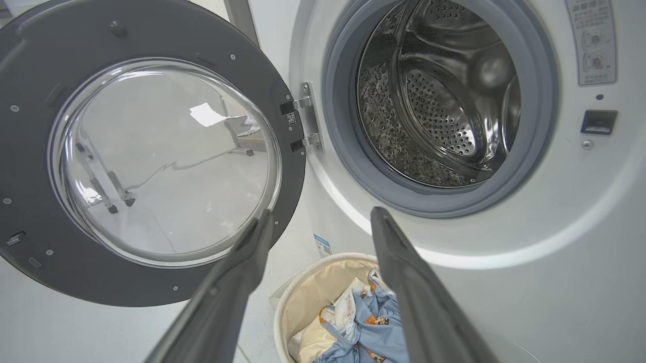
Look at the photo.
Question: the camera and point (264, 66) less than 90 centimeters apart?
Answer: yep

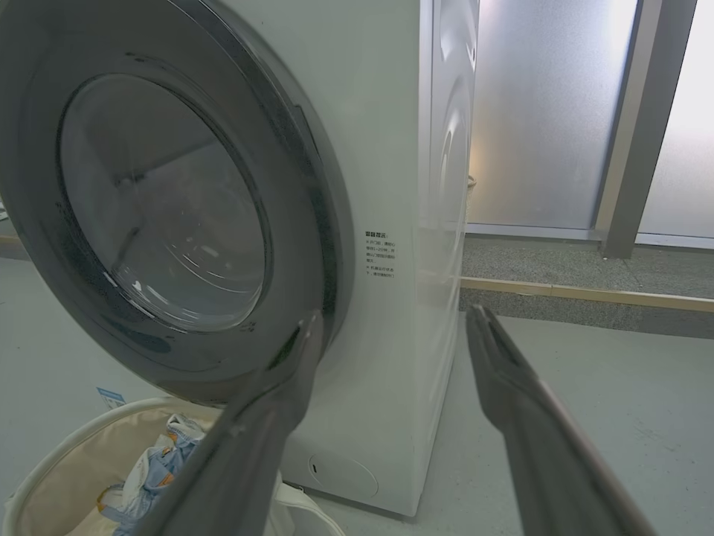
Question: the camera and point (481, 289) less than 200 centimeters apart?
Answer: yep

